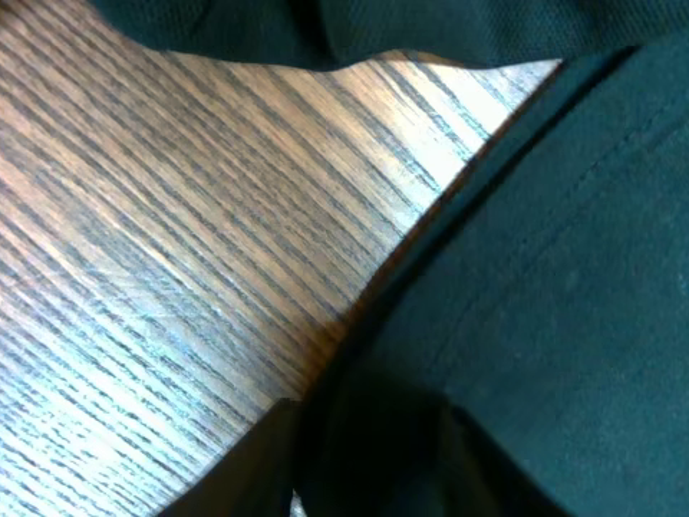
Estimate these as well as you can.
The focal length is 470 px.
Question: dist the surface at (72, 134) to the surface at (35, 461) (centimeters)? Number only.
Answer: 7.0

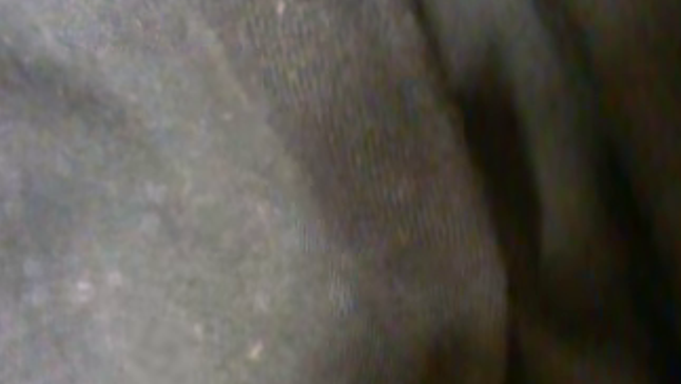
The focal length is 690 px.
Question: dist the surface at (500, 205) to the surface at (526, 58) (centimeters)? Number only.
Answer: 2.2

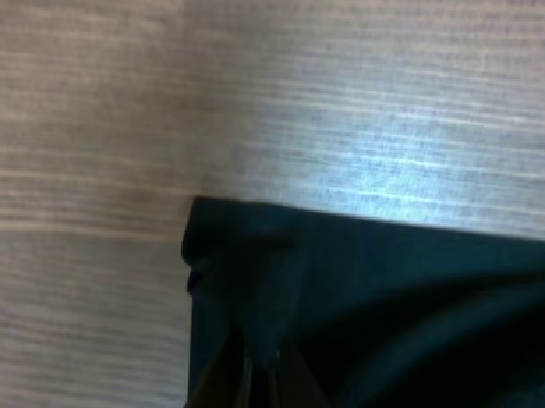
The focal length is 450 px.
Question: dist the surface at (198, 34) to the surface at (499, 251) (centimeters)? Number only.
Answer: 14.4

